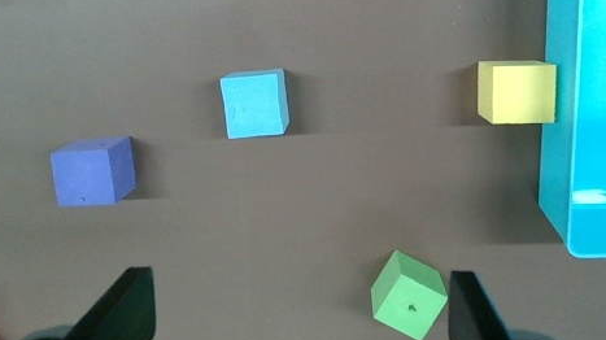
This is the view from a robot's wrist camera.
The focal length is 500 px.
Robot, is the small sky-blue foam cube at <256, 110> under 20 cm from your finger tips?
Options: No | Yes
No
